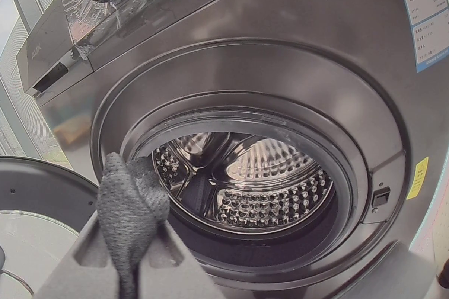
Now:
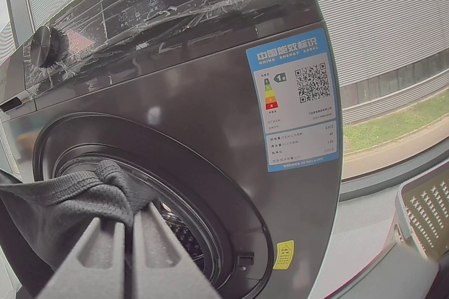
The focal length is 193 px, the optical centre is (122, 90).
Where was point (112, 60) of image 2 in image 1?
out of view
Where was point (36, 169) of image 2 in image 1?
[95, 155]
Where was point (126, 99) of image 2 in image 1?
[255, 7]
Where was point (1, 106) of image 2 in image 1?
[37, 85]
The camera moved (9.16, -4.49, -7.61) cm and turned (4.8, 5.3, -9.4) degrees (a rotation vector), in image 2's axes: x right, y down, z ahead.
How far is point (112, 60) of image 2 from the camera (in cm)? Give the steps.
Match in image 1: out of view, so can't triangulate
Depth by eye ≈ 20.2 cm
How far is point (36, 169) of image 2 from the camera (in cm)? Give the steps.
Match in image 1: (95, 155)
Lens distortion: too large to triangulate
Depth by eye ≈ 38.3 cm
